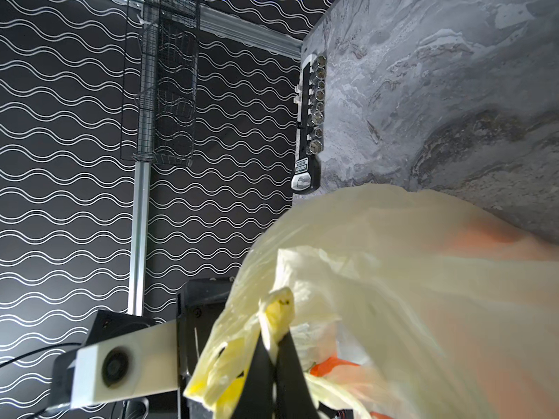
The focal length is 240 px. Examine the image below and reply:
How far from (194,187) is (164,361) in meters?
0.495

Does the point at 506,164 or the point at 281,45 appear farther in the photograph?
the point at 281,45

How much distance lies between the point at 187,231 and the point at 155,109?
294 mm

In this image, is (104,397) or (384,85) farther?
(384,85)

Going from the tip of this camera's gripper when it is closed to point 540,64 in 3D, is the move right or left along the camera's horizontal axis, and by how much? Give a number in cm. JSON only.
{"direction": "right", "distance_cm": 24.1}

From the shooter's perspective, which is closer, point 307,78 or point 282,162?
point 307,78

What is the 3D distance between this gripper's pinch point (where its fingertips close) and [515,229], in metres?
0.264

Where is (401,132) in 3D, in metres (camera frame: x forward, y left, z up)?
(0.348, -0.181, 0.107)

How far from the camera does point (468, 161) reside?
0.267 m

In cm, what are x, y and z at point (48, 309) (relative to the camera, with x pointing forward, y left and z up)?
(50.4, 50.2, -20.2)

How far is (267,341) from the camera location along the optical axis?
0.080m

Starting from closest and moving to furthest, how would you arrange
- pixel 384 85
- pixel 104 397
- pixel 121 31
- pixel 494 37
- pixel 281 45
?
pixel 104 397, pixel 494 37, pixel 384 85, pixel 121 31, pixel 281 45

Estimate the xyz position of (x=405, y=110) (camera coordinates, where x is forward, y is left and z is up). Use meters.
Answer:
(0.343, -0.185, 0.135)

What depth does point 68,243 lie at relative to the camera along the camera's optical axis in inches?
20.19

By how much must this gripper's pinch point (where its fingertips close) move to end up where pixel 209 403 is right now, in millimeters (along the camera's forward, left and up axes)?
(13, 31, -34)

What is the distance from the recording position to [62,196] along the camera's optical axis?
1.658 feet

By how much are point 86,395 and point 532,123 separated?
0.396 metres

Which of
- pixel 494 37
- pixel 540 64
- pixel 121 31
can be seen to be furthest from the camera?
pixel 121 31

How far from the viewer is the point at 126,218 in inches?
21.94

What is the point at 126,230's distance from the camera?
55.8 centimetres

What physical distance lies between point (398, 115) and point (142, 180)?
546 millimetres

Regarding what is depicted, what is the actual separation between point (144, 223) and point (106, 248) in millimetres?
100

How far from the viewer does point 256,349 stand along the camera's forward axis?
8.1 centimetres

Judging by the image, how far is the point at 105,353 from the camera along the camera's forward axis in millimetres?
146

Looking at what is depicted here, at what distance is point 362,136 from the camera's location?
424 mm

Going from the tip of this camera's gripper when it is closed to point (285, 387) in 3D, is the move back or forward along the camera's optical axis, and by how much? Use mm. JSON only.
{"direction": "back", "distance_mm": 32}

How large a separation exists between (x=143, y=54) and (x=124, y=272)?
0.485 m
